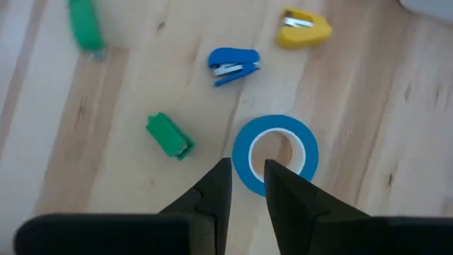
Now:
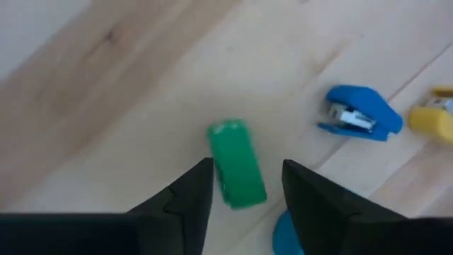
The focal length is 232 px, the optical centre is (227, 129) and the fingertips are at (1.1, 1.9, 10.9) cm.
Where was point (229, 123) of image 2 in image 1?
[152, 115]
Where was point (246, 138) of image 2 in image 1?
[167, 119]
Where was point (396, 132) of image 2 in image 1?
[259, 59]
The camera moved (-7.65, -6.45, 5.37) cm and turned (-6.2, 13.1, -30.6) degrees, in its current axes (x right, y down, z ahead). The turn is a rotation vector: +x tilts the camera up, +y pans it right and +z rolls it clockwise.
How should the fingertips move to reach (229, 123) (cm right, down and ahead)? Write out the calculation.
Same point in image 1: (152, 115)
Lens distortion: small
With the camera's turn undone = (152, 115) rotated by (6.2, -13.1, 30.6) degrees = (115, 32)
Parallax in x = 115 − 229 = -114 px
Pixels from centre = 115 − 227 = -112 px
Depth = (focal length × move right − pixels from centre × move ahead) ÷ parallax = (232 × (-7.65) − (-112) × 5.37) ÷ (-114) = (-1774.8 − (-601.44)) ÷ (-114) = -1173.36 ÷ (-114) = 10.3 cm
Right of the camera = (x − centre x) × depth ÷ focal length = (229 − 227) × 10.3 ÷ 232 = 0.1 cm
Down from the camera = (y − centre y) × depth ÷ focal length = (123 − 129) × 10.3 ÷ 232 = -0.3 cm
Offset = (right, down, depth) − fingertips = (0.1, -0.3, 10.3) − (1.1, 1.9, 10.9) = (-1.0, -2.2, -0.6) cm
Between the fingers? no
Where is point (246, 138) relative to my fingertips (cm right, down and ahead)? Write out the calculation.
Same point in image 1: (167, 119)
Lens distortion: small
With the camera's turn undone = (167, 119) rotated by (6.2, -13.1, 30.6) degrees = (129, 46)
Parallax in x = 129 − 246 = -117 px
Pixels from centre = 129 − 227 = -98 px
Depth = (focal length × move right − pixels from centre × move ahead) ÷ parallax = (232 × (-7.65) − (-98) × 5.37) ÷ (-117) = (-1774.8 − (-526.26)) ÷ (-117) = -1248.54 ÷ (-117) = 10.7 cm
Right of the camera = (x − centre x) × depth ÷ focal length = (246 − 227) × 10.7 ÷ 232 = 0.9 cm
Down from the camera = (y − centre y) × depth ÷ focal length = (138 − 129) × 10.7 ÷ 232 = 0.4 cm
Offset = (right, down, depth) − fingertips = (0.9, 0.4, 10.7) − (1.1, 1.9, 10.9) = (-0.2, -1.5, -0.2) cm
Between the fingers? maybe
